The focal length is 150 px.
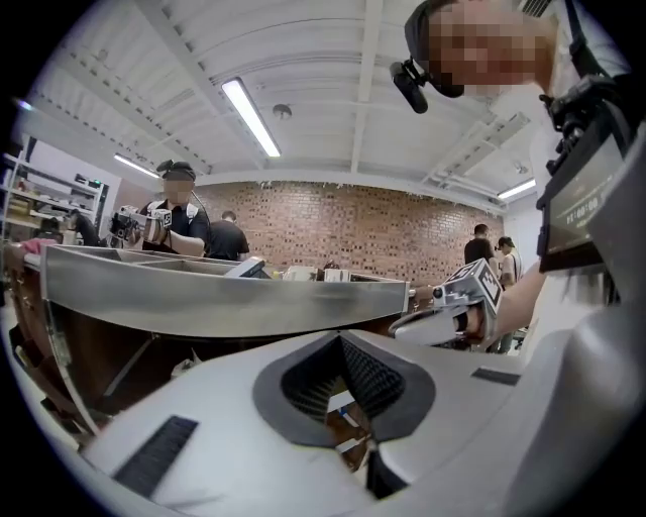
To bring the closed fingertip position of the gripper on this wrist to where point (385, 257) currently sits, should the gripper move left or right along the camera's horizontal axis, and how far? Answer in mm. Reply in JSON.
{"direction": "right", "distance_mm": 867}

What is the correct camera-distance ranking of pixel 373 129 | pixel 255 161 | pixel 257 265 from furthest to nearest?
pixel 255 161, pixel 373 129, pixel 257 265

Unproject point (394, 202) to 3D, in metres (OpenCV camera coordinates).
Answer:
(1.083, -0.893, 2.290)

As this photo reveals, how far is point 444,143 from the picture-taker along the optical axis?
1.41 meters

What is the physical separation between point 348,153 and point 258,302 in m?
2.53

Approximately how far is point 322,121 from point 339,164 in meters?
0.87

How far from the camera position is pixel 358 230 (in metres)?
2.28

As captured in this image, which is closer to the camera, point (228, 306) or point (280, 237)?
point (228, 306)

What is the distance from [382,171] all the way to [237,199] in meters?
2.48

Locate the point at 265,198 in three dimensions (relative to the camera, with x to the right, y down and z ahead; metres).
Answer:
(-1.004, -0.954, 2.278)

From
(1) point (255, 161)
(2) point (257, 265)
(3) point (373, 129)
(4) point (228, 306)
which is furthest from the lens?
(1) point (255, 161)

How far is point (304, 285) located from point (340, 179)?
2.51 metres

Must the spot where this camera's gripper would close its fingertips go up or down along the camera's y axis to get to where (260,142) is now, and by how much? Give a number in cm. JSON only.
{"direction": "up", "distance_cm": 143.2}

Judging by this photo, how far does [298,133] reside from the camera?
67.56 inches

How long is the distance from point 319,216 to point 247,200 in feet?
4.06

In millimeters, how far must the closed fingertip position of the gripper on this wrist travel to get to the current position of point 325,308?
119

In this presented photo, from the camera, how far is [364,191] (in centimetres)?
231.7

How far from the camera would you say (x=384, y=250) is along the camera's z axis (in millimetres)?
2246

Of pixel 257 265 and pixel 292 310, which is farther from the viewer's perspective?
pixel 257 265

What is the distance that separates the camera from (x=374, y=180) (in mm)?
2303

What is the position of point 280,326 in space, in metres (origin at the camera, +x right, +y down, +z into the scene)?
(-0.064, 0.094, 0.190)

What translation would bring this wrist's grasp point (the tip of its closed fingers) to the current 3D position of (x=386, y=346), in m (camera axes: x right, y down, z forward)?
(0.027, 0.000, -0.031)

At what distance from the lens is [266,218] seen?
2255 mm

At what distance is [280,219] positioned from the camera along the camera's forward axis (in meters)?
2.26

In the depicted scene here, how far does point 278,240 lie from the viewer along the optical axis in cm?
223.8

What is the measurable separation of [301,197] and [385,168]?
147.7 centimetres

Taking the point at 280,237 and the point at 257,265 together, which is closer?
the point at 257,265
